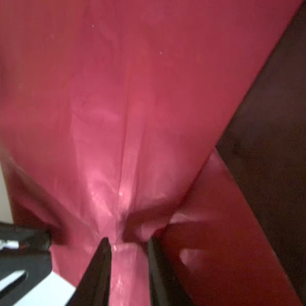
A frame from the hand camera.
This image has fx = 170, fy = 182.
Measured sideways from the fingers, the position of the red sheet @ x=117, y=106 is 0.004 m left.
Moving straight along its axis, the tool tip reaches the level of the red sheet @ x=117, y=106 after 0.027 m.
